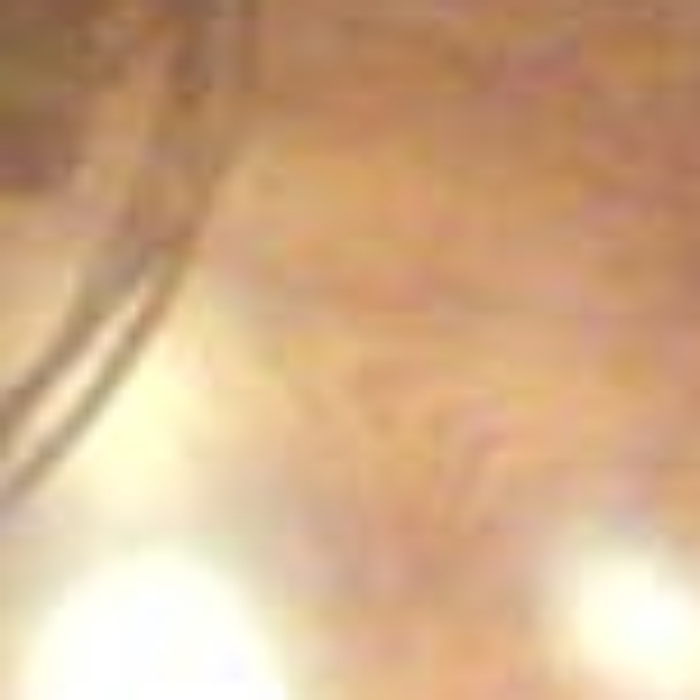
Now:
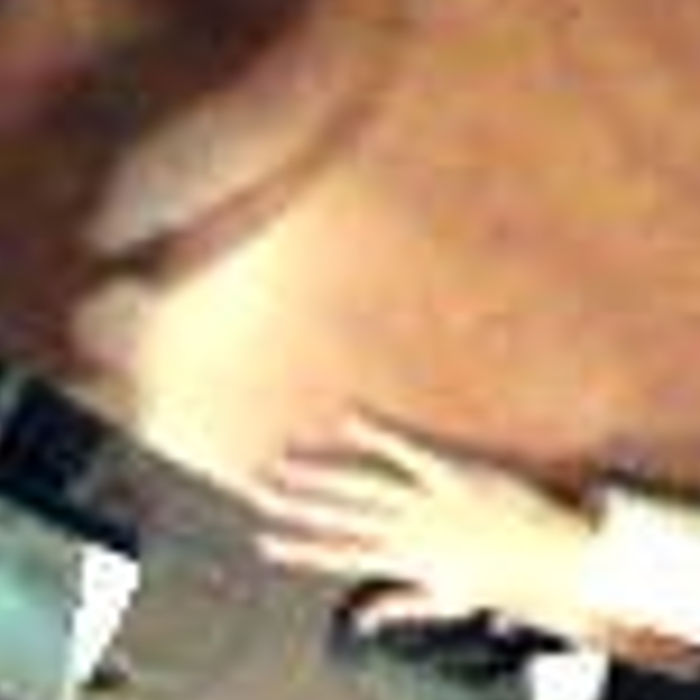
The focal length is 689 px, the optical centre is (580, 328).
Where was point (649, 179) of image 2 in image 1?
[343, 335]
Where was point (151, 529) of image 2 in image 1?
out of view
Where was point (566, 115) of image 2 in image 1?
[129, 315]
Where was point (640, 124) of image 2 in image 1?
[277, 254]
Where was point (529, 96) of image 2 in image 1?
[47, 323]
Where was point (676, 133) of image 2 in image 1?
[358, 231]
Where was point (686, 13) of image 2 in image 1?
[279, 9]
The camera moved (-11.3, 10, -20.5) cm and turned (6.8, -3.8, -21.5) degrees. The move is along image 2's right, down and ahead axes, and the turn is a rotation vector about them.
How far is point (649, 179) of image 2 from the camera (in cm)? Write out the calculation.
In image 1: (343, 335)
Lens distortion: small
Without the rotation = (343, 335) rotated by (-6.8, 3.8, 21.5) degrees = (390, 337)
Disparity in x = 390 - 649 = -259 px
Pixels from centre = 390 - 580 = -190 px
Depth = (focal length * move right - pixels from centre * move ahead) / disparity = (689 * (-11.3) - (-190) * (-20.5)) / (-259) = (-7785.7 - 3895) / (-259) = -11680.7 / (-259) = 45.1 cm
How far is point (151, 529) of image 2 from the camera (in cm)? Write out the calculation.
In image 1: out of view, so can't triangulate
Estimated depth ≈ 104.8 cm
